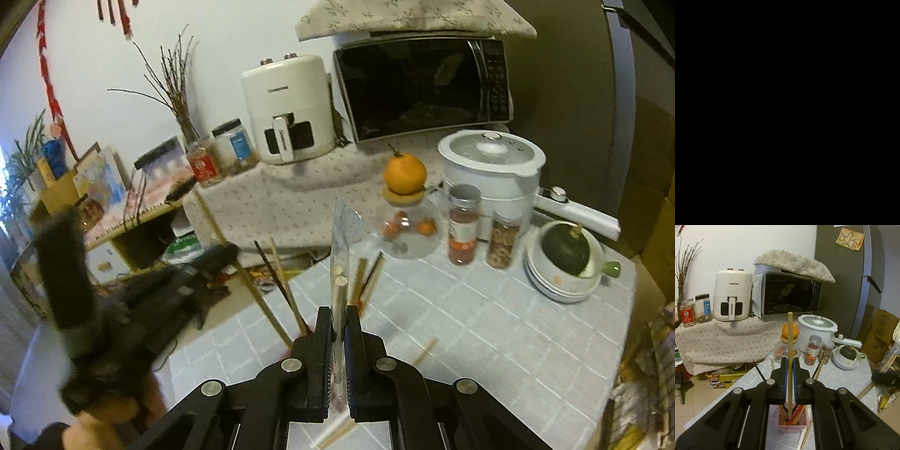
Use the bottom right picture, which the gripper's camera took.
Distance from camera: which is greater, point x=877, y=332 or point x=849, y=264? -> Point x=877, y=332
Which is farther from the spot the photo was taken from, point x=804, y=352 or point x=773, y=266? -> Point x=804, y=352
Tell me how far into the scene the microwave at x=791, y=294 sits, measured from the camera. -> Roughly 23.9 in
